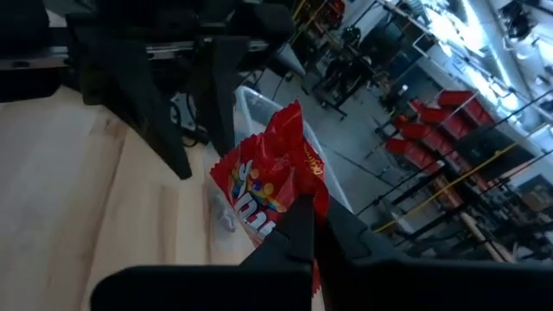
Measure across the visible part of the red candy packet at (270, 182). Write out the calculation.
Actual size ≈ 4.3 cm
Edge pixels: (231, 206), (317, 155)
Size in pixels = sqrt((317 - 231)^2 + (206 - 155)^2) = 100 px
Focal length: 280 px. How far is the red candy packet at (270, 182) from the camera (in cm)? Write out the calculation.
Distance from the camera = focal length * actual size / size in pixels = 280 * 4.3 / 100 = 12.0 cm
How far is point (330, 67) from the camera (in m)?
4.794
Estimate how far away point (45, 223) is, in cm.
29.2
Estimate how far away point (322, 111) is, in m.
4.522
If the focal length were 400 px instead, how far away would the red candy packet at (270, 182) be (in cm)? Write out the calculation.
Distance from the camera = focal length * actual size / size in pixels = 400 * 4.3 / 100 = 17.2 cm
